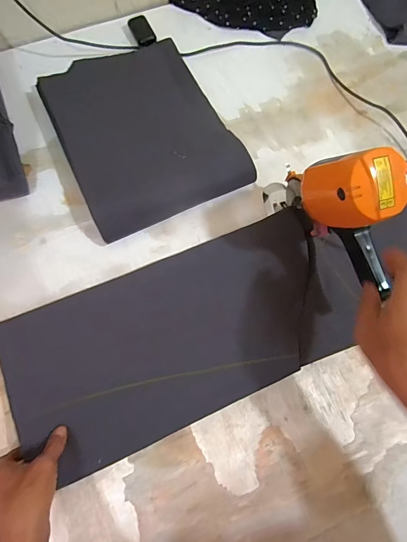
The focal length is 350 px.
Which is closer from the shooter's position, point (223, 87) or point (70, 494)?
point (70, 494)

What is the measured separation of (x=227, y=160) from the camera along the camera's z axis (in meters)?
0.625

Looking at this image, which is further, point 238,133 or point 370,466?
point 238,133

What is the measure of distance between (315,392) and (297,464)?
4.20 inches

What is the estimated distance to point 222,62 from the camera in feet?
2.489

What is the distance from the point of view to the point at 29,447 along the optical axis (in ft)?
1.559

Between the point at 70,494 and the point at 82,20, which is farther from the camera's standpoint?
the point at 82,20

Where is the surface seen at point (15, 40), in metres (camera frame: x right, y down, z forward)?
(-0.411, -0.506, 0.733)

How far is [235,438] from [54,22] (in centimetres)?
88.6

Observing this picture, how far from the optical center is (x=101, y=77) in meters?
0.653

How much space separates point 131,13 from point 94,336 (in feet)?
2.426

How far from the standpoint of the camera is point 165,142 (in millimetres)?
612

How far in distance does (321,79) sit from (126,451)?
0.819 meters

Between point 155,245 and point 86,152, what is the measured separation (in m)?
0.203

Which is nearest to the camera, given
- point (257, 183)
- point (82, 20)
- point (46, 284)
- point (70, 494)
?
point (70, 494)

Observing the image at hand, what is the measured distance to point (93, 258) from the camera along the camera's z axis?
613mm

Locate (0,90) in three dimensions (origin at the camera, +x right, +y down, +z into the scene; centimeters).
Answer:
(-42.6, -37.9, 70.6)

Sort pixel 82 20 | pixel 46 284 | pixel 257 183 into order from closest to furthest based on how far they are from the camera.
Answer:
pixel 46 284, pixel 257 183, pixel 82 20

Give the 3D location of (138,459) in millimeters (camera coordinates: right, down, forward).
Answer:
(-96, 276, 524)

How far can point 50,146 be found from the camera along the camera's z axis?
679mm

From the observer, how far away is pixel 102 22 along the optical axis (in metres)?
0.773

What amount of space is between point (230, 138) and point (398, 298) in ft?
1.347

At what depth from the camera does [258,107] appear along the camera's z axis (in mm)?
734
